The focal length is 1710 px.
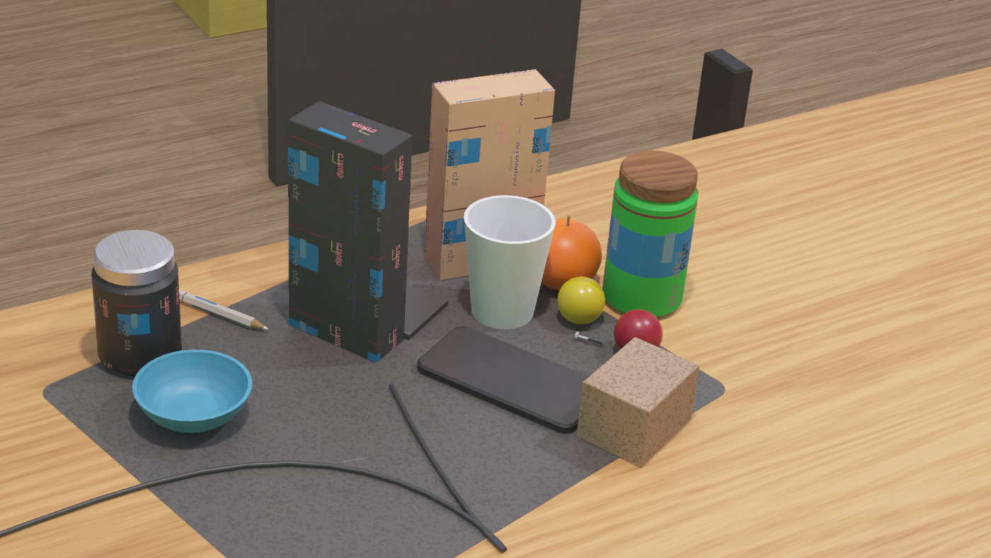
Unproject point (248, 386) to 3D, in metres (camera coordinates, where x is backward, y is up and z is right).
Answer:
(-1.286, -0.081, -0.186)

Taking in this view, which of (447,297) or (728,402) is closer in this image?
(728,402)

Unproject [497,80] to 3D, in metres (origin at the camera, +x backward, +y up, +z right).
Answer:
(-1.418, 0.165, 0.002)

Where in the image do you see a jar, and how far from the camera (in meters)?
(650,232), 1.392 meters

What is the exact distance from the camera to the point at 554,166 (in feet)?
9.581

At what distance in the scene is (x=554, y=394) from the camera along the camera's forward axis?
1336mm

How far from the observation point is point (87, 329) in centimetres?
138.2

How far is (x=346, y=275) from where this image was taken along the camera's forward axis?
1.341m

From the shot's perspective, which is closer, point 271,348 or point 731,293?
point 271,348

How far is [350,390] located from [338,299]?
75 mm

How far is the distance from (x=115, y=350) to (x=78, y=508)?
6.20 inches

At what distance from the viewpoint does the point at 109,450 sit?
1258mm

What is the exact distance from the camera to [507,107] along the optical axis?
140.3cm

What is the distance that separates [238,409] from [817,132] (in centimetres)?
74.6

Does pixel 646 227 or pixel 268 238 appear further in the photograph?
pixel 268 238

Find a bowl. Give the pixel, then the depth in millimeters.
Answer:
(192, 389), 1316 millimeters

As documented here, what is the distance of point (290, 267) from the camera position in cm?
137.1

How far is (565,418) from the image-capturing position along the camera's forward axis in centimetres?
131.1

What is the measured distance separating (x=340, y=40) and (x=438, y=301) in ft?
4.453
